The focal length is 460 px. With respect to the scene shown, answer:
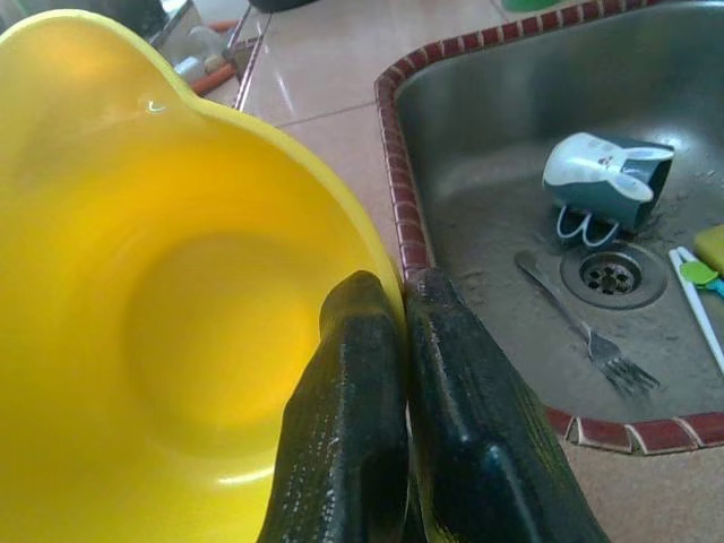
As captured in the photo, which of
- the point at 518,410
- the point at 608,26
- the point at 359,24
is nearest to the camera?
the point at 518,410

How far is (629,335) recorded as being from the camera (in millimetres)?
367

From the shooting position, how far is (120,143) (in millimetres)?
122

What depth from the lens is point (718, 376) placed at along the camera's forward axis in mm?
323

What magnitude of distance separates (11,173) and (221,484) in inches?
4.19

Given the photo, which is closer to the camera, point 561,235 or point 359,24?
point 561,235

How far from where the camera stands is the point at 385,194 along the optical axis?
30.3 cm

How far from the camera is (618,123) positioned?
48.7cm

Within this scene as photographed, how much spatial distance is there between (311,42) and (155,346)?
18.84 inches

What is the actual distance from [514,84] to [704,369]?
307mm

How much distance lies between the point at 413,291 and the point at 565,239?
0.403 meters

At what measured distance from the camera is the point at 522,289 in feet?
1.390

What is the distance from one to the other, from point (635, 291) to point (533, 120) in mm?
209

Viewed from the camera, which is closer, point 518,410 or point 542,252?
point 518,410

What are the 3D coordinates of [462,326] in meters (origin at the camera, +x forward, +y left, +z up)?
(0.071, -0.015, -0.009)

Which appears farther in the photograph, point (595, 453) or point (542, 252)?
point (542, 252)

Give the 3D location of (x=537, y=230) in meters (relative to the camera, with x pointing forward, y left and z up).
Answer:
(0.461, -0.178, 0.036)

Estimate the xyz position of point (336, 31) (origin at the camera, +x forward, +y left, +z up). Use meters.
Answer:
(0.537, 0.030, 0.277)

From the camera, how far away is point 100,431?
141mm

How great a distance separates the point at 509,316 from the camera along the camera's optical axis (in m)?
0.408

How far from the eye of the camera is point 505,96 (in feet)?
1.549

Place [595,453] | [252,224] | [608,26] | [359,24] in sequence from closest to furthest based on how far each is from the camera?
[252,224], [595,453], [608,26], [359,24]

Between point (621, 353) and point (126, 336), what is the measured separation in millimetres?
353
